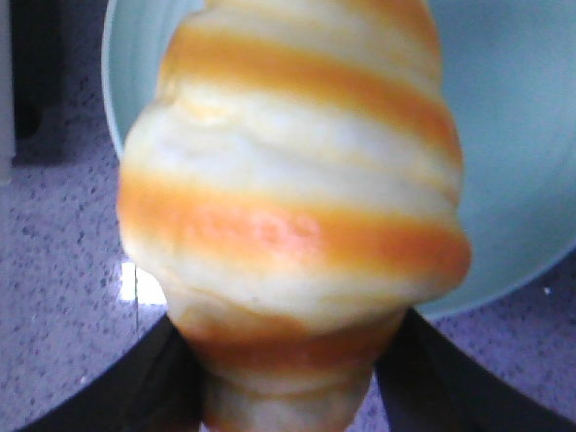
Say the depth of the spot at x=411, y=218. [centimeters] 7.5 cm
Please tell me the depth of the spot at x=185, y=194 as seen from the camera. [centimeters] 7.4 cm
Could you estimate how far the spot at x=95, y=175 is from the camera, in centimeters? 22.2 cm
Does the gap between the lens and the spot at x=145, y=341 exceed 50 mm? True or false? true
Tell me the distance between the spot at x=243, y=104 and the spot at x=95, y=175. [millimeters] 169 mm
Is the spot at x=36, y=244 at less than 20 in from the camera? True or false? true
